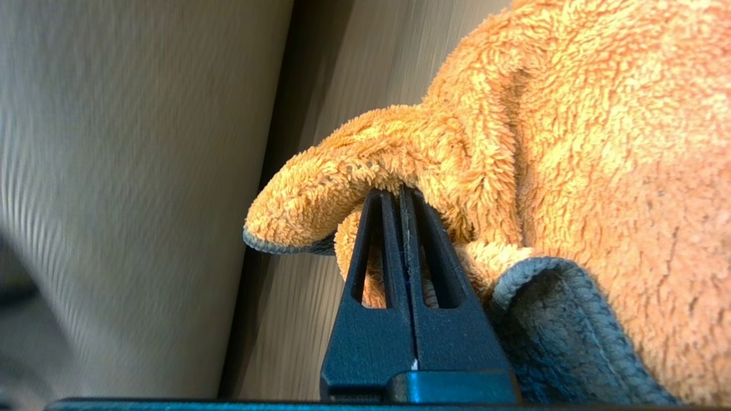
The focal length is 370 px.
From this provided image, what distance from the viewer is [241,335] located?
29.0 cm

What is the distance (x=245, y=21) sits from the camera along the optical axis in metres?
0.20

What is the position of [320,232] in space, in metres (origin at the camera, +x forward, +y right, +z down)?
(0.149, -0.019, 0.009)

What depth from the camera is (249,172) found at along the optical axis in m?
0.25

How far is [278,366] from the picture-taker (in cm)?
24.9

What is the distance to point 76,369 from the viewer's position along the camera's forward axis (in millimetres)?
263

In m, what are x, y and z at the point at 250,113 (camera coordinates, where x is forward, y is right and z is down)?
(0.227, -0.073, -0.060)

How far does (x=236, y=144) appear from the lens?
0.23 m

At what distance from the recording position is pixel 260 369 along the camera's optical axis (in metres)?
0.27

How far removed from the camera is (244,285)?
286 mm

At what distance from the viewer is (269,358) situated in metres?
0.26

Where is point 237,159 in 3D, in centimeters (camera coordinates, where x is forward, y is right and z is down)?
(23.5, -8.3, -3.3)
